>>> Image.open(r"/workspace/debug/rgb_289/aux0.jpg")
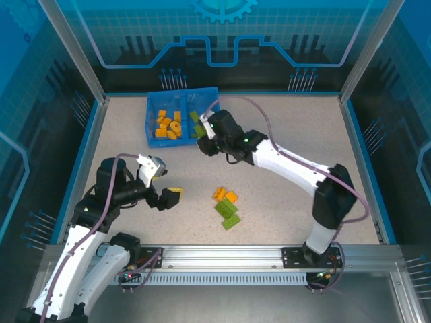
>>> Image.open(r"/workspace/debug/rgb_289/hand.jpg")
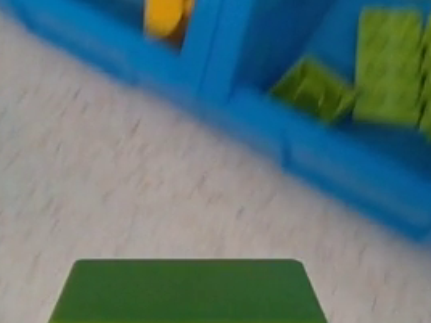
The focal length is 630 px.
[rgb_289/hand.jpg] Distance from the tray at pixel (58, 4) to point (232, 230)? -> 13.8 cm
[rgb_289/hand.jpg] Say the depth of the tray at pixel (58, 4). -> 29.8 cm
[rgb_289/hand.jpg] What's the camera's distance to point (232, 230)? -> 30.9 cm
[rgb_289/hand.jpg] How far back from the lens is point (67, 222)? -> 31.5 cm
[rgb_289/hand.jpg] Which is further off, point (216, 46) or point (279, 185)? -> point (279, 185)
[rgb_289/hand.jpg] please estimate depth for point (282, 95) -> 31.0 cm
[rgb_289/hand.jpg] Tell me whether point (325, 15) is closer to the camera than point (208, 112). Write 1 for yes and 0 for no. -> 0
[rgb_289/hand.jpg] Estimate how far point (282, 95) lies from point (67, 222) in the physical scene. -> 12.5 cm
